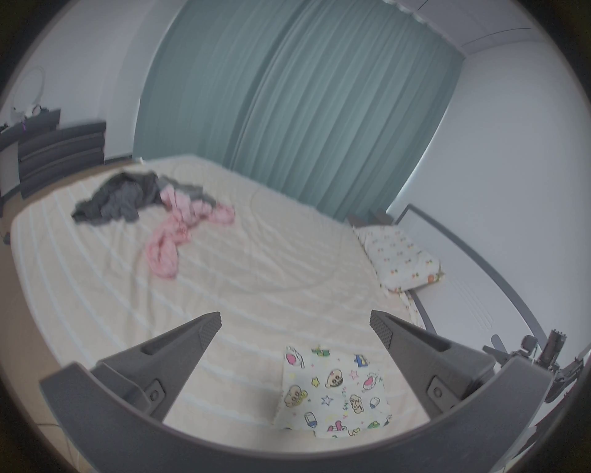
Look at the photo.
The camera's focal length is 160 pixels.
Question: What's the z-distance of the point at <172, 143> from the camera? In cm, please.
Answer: 136

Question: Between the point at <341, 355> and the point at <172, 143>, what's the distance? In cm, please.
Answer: 226

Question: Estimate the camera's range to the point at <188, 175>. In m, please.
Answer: 0.86

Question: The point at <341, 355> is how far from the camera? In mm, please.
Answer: 338

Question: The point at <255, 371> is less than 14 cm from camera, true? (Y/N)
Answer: N

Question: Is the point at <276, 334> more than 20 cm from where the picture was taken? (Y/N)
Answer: Y

